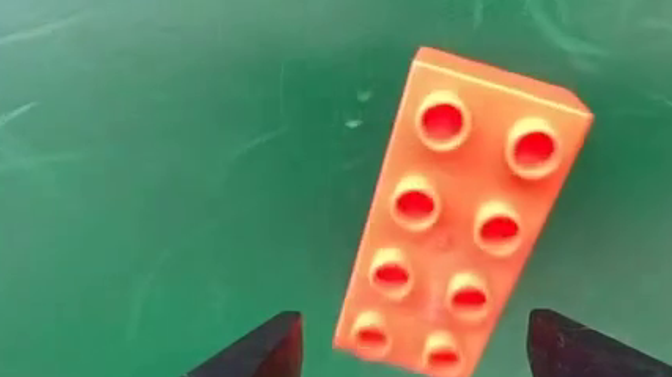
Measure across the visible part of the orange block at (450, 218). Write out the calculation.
Physical size ≈ 3.2 cm
Opposite edges: (375, 196), (533, 244)
Apparent size = √((533 - 375)² + (244 - 196)²) = 165 px
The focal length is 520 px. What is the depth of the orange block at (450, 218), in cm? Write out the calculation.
Depth = focal length × physical size / apparent size = 520 × 3.2 / 165 = 10.1 cm
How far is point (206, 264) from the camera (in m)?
0.14
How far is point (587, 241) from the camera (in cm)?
11.9
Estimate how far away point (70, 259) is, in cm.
14.3
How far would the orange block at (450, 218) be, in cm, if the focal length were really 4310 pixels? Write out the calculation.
Depth = focal length × physical size / apparent size = 4310 × 3.2 / 165 = 83.6 cm
